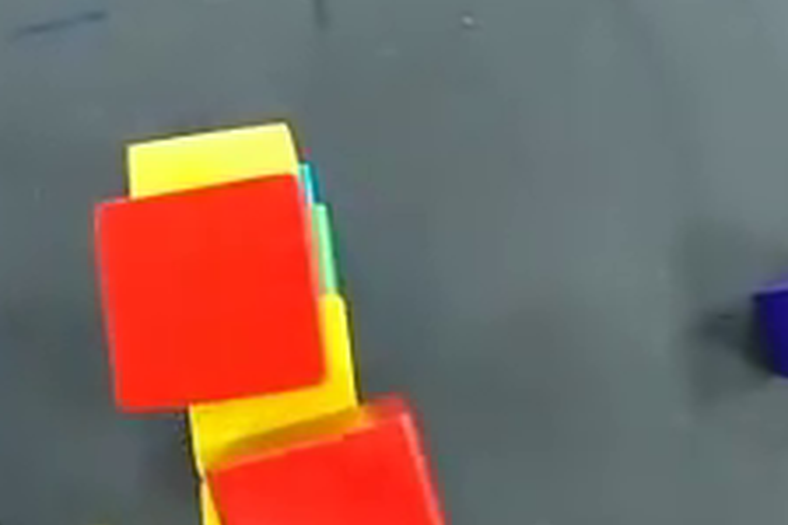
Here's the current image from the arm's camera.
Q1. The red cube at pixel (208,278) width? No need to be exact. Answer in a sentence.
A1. The width of the red cube at pixel (208,278) is 0.03 m.

